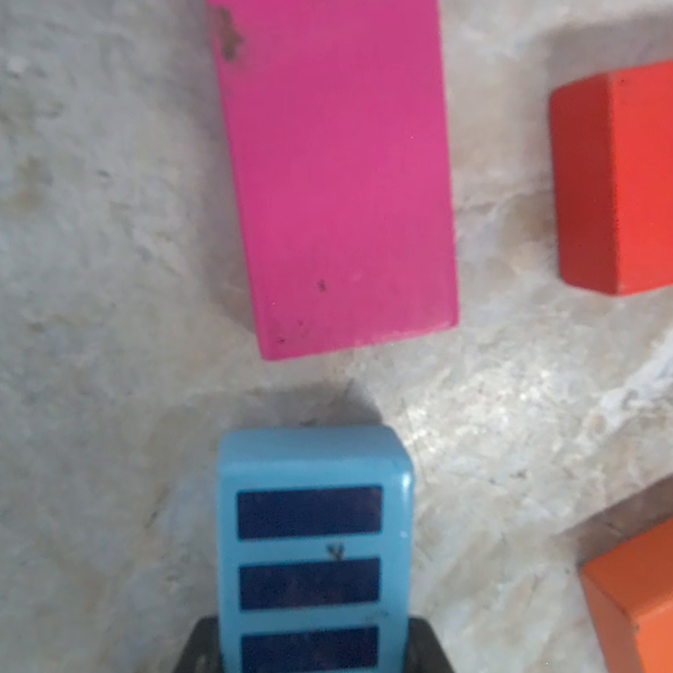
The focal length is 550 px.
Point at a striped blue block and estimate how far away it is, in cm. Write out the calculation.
Location: (317, 488)
Endpoints: (219, 618), (408, 615)
Apparent size = sqrt((408 - 219)^2 + (618 - 615)^2) = 189 px
True size: about 2.8 cm
Depth = focal length * true size / apparent size = 550 * 2.8 / 189 = 8.1 cm
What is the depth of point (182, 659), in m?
0.080
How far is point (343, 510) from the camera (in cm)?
8.0
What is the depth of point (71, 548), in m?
0.091
